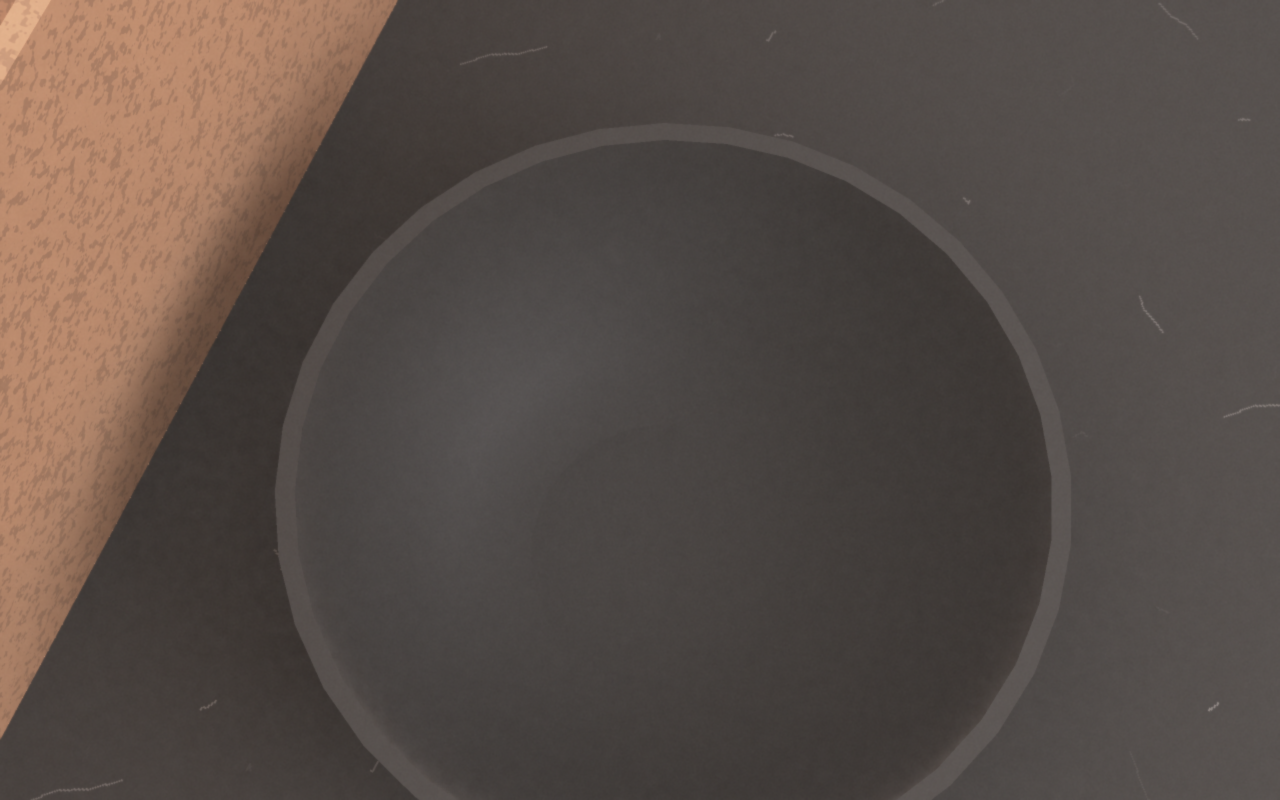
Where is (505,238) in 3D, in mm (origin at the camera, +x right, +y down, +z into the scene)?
(-22, -27, 356)

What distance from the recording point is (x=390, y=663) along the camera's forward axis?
341mm

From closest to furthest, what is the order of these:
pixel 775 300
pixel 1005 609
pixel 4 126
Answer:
pixel 4 126 < pixel 1005 609 < pixel 775 300

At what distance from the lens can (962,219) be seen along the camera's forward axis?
0.392 m

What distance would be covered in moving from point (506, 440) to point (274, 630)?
5.1 centimetres

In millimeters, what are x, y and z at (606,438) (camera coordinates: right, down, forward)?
(-6, 7, 374)

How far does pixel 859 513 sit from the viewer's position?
368 millimetres

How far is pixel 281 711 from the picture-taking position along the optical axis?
36.2cm

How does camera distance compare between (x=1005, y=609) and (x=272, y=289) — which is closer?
(x=1005, y=609)

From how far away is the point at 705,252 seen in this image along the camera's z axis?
14.43 inches

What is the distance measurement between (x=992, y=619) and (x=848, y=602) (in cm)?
3.2

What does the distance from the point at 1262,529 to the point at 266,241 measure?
184 mm

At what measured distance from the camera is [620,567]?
0.366 m

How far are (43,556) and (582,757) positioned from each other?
0.304ft

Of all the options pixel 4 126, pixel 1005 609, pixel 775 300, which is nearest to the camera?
pixel 4 126

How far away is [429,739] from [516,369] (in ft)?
0.226

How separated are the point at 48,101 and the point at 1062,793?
0.647 ft

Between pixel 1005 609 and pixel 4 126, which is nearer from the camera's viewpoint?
pixel 4 126

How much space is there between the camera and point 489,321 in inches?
14.35

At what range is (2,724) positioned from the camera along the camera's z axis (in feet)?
1.174

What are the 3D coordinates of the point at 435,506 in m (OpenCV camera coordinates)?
(-0.034, 0.018, 0.363)

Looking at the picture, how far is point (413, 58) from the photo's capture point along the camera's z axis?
401 millimetres

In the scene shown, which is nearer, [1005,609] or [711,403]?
[1005,609]
